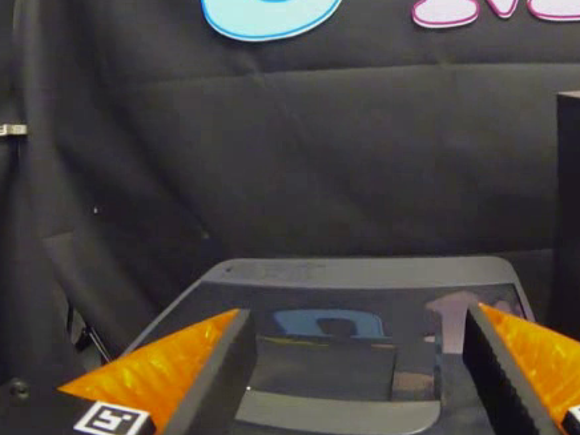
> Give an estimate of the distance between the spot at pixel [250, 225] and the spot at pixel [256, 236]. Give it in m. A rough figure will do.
0.02 m
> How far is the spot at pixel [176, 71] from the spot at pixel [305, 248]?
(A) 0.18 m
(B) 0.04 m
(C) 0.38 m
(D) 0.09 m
C
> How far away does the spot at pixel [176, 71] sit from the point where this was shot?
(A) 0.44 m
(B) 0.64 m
B
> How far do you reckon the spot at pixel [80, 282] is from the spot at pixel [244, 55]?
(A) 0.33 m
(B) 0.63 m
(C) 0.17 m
B
